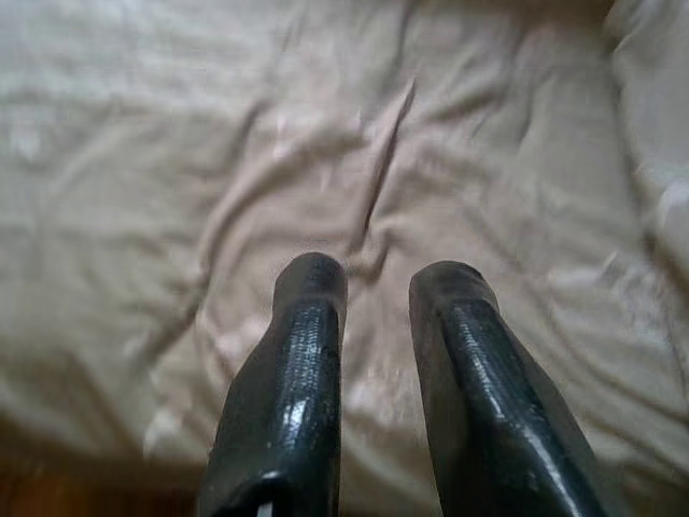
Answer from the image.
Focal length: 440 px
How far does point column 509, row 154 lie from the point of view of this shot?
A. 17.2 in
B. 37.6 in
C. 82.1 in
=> A
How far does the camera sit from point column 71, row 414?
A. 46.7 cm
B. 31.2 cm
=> B
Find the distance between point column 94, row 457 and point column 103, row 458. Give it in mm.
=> 7 mm.
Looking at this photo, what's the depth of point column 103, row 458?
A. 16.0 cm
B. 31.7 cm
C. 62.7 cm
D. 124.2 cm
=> B
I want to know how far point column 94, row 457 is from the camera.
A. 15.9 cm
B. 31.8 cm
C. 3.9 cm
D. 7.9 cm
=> B
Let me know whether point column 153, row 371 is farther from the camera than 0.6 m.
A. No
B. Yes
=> A
